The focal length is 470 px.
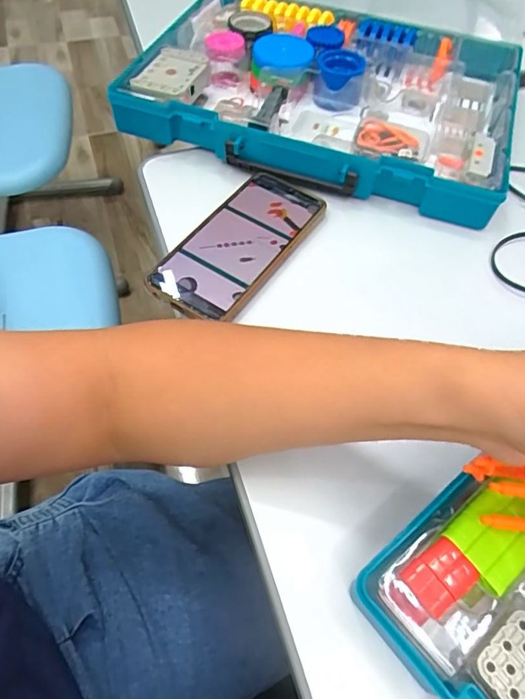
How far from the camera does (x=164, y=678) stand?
0.36m

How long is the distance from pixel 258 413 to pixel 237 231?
187 millimetres

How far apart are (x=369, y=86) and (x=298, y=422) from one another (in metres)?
0.37

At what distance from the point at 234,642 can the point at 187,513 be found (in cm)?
11.0

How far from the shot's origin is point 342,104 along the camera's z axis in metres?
0.46

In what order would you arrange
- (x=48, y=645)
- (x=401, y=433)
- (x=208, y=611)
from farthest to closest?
1. (x=208, y=611)
2. (x=48, y=645)
3. (x=401, y=433)

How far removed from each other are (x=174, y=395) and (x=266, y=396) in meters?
0.05

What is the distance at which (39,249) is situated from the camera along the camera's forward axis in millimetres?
779

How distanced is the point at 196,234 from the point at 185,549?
260mm

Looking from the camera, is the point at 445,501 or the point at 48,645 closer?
the point at 445,501

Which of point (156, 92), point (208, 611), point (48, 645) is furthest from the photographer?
point (156, 92)

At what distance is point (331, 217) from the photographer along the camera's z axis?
1.320 ft

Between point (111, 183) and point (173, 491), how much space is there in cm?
103.7

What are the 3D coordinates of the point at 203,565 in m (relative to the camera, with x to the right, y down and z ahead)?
(-0.048, 0.178, 0.388)

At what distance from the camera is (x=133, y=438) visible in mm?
274

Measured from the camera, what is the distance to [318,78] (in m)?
0.45

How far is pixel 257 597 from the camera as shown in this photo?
38.4cm

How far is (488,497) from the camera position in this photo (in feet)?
0.81

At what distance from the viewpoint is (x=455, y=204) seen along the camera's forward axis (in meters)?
0.39

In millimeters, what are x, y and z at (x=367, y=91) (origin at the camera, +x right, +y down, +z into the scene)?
(102, -251, 455)

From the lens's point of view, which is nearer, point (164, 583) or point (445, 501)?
point (445, 501)

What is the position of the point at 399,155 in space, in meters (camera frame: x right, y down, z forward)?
(0.115, -0.163, 0.394)

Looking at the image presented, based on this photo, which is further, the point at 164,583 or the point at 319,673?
the point at 164,583
